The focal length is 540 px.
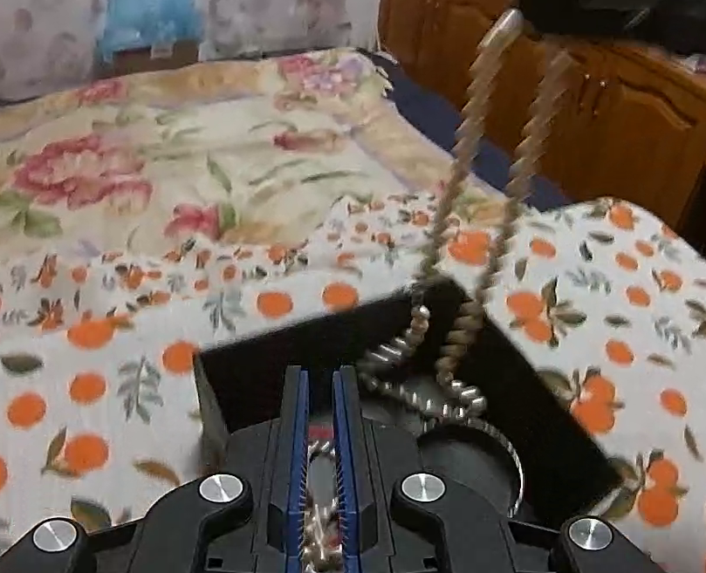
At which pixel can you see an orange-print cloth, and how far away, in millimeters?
[17, 425], 222 millimeters

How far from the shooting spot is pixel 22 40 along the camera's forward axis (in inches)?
58.42

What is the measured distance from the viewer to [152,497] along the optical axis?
211mm

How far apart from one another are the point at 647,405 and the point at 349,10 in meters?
2.155

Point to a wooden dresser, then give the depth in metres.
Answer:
[628,119], 1.259 metres

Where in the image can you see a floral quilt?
(113,163)

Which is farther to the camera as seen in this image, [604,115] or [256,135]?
[604,115]

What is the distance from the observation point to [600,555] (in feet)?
0.215

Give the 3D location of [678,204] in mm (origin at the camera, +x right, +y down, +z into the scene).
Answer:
(847, -197, 1197)

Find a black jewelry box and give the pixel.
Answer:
[532,399]

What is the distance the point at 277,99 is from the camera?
118.9cm

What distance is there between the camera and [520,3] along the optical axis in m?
0.139

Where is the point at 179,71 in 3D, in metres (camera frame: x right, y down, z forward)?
(-0.429, -0.533, 1.209)

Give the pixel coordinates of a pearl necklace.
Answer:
(465, 145)

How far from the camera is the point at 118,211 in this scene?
2.655 ft

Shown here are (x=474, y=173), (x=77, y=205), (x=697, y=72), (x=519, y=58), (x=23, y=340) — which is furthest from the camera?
(x=519, y=58)

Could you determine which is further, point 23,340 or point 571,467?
point 23,340

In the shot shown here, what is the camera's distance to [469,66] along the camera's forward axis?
1.743m

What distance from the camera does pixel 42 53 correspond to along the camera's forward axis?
5.098ft

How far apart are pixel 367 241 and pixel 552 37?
0.633m

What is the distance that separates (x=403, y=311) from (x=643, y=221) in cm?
30.5

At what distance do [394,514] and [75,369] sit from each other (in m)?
0.228
